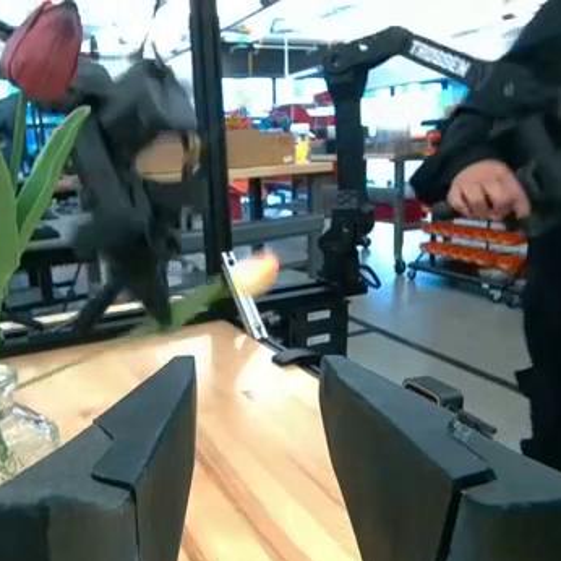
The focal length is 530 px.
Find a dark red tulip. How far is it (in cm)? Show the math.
Position in the image: (42, 47)
Edges: (17, 31), (77, 63)
Apparent span = √((77 - 17)² + (63 - 31)²) = 68 px
Real span ≈ 3.1 cm
Depth = focal length × real span / apparent span = 530 × 3.1 / 68 = 24.2 cm
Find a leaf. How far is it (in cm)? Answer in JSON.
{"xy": [0, 192], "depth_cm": 26.4}
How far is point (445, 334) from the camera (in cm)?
308.3
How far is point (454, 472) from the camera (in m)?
0.061
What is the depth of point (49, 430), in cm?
33.6
